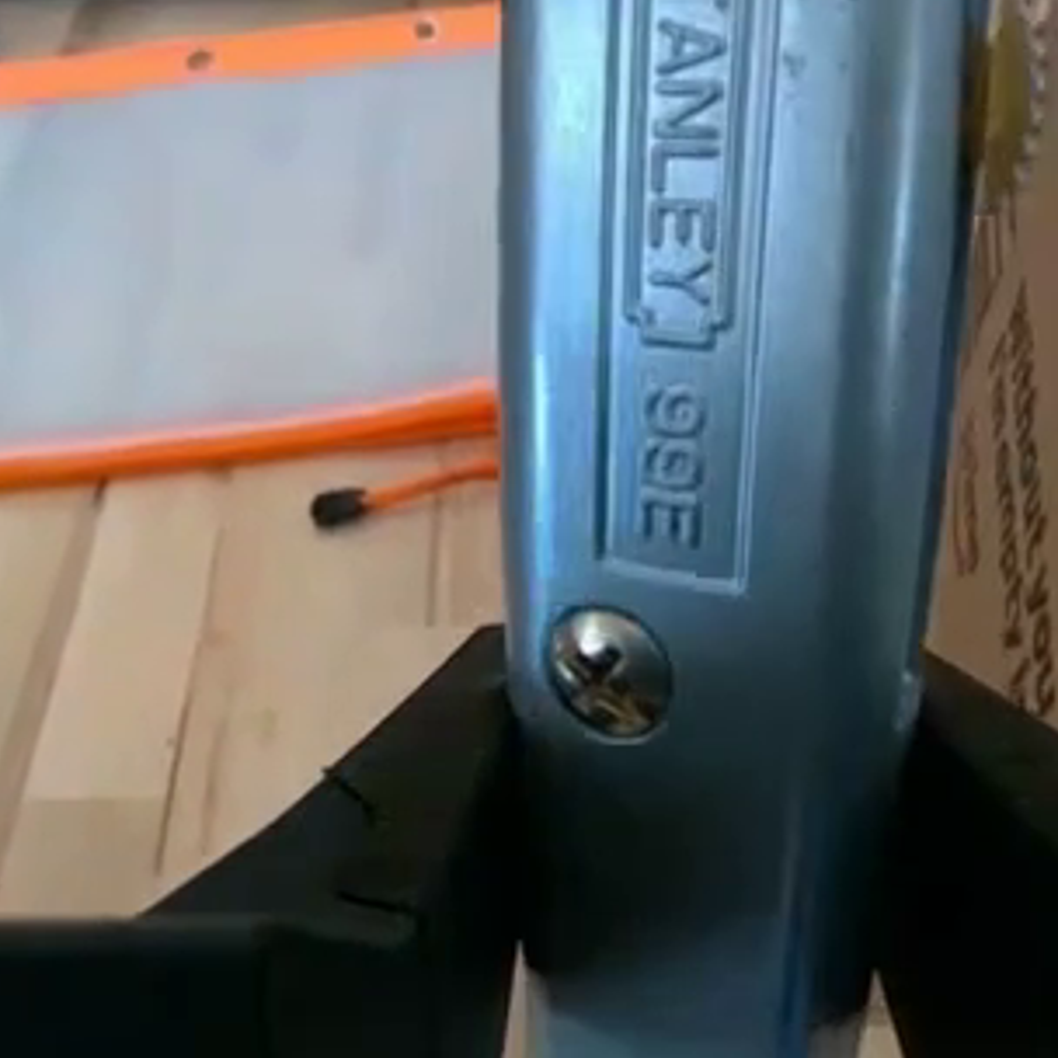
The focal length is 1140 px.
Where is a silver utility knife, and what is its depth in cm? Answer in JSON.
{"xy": [711, 377], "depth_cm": 7.2}
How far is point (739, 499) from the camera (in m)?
0.073
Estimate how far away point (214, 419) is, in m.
0.415
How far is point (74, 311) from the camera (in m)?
0.449
